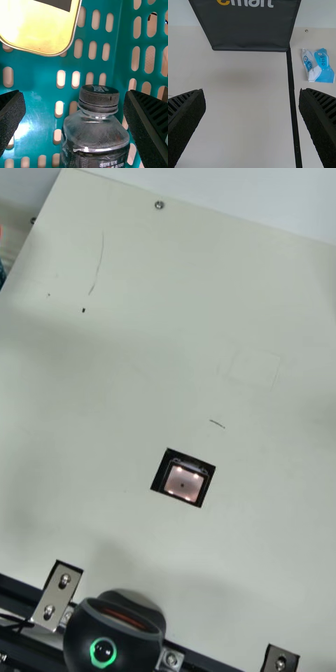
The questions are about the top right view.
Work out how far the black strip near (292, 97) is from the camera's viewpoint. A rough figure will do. Maybe 45 cm.
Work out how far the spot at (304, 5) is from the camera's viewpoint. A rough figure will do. Maybe 49 cm.
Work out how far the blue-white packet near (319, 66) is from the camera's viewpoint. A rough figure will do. Maybe 42 cm.
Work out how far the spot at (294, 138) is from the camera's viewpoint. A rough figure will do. Maybe 39 cm.
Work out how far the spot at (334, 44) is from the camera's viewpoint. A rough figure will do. Maybe 54 cm.
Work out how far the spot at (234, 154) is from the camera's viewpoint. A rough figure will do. Maybe 39 cm.
